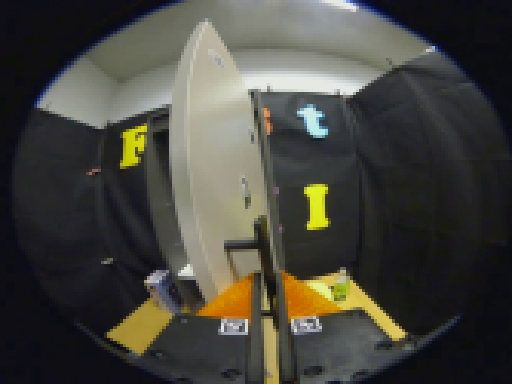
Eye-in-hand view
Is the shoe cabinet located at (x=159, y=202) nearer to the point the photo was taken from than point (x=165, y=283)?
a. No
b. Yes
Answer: b
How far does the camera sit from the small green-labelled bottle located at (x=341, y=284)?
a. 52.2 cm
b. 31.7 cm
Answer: a
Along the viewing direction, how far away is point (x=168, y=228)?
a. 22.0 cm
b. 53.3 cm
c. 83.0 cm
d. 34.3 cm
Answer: b
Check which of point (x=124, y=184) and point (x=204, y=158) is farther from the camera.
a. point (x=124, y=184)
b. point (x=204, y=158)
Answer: a
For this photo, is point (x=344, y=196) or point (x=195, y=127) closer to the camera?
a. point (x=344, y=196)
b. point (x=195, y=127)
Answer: b
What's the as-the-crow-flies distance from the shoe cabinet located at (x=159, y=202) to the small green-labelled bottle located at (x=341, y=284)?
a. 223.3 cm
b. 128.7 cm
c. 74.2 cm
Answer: c
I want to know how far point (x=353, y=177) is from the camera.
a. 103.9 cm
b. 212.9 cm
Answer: a
